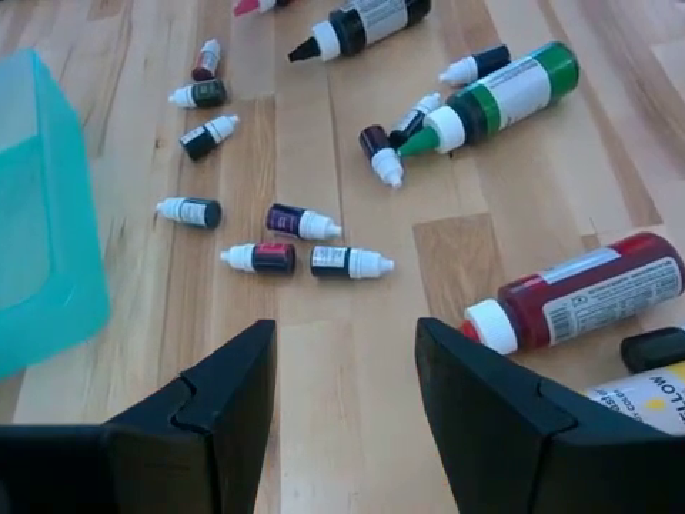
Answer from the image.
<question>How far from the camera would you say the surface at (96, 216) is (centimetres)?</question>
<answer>About 34.6 centimetres.</answer>
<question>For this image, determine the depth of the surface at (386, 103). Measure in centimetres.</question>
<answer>Approximately 34.9 centimetres.</answer>
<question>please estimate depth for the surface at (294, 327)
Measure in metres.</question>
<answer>About 0.273 metres.</answer>
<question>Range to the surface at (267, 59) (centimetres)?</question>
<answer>That's 40.0 centimetres.</answer>
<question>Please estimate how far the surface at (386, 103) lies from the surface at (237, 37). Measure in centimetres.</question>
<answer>~17.4 centimetres</answer>
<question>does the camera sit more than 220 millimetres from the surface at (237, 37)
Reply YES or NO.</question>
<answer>YES</answer>
